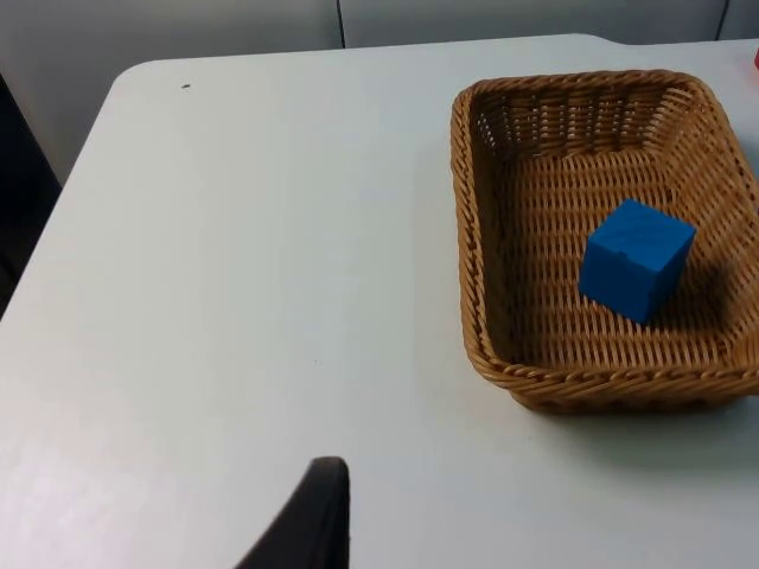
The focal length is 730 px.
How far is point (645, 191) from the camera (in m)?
0.582
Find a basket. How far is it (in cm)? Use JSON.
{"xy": [474, 237], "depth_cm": 48.3}
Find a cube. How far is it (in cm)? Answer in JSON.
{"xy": [635, 260], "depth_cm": 45.9}
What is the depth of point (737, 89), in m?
0.679
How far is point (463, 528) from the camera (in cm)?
42.0
